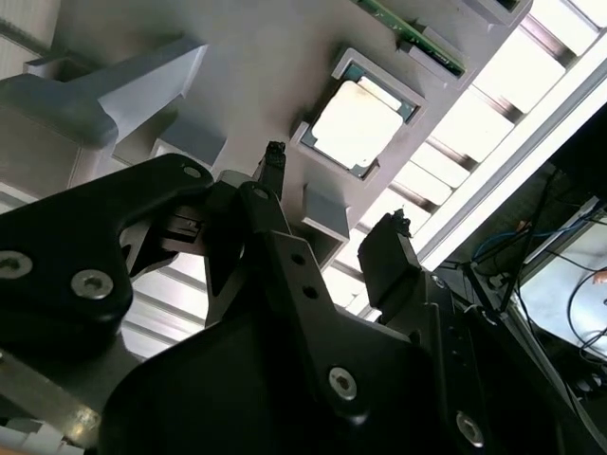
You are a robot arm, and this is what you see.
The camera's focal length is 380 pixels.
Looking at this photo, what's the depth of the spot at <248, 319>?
Depth: 7.7 cm.
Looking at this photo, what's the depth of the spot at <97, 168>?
Depth: 10.8 cm.
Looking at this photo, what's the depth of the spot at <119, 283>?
Depth: 6.7 cm.
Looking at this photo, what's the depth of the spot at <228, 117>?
Depth: 23.4 cm.
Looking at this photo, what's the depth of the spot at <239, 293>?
Depth: 9.4 cm.
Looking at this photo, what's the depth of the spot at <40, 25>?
Depth: 21.4 cm.
